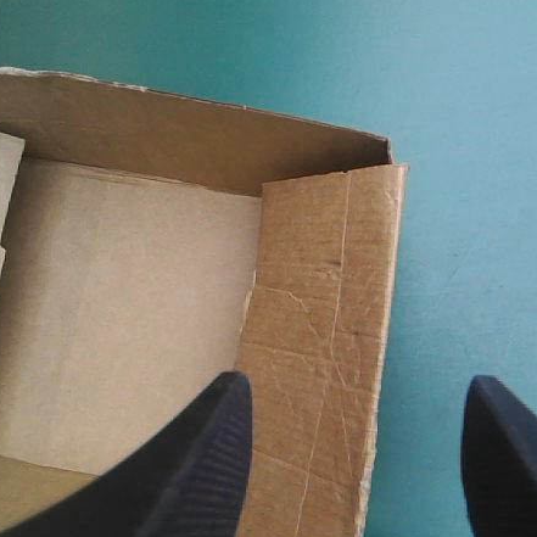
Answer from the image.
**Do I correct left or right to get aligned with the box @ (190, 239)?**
The answer is left.

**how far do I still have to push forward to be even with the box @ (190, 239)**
0.227 m.

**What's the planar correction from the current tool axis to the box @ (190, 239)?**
It's 0.095 m left and 0.039 m down.

